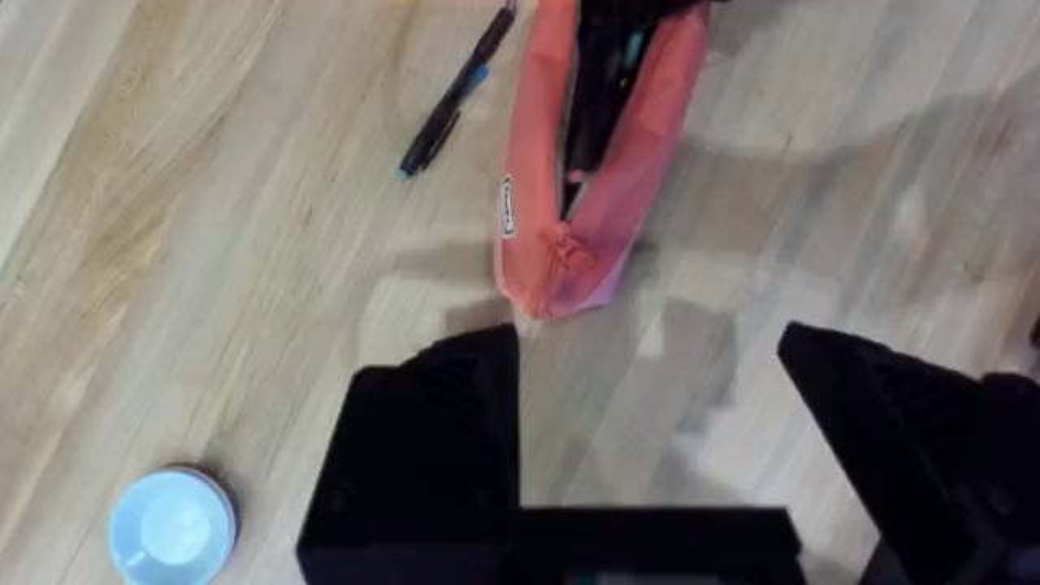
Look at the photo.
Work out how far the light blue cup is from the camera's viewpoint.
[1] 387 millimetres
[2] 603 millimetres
1

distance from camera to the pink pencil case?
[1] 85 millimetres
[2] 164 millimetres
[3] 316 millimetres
3

